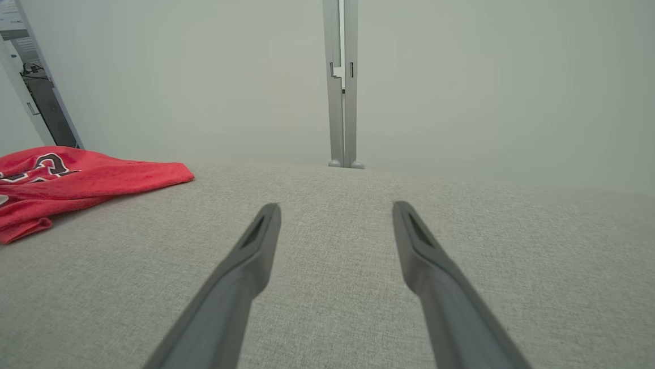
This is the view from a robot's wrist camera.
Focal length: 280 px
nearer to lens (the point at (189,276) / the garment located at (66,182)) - The point at (189,276)
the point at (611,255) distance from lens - 266mm
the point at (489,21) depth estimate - 579mm
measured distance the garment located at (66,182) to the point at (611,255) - 647mm
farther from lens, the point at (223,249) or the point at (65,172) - The point at (65,172)
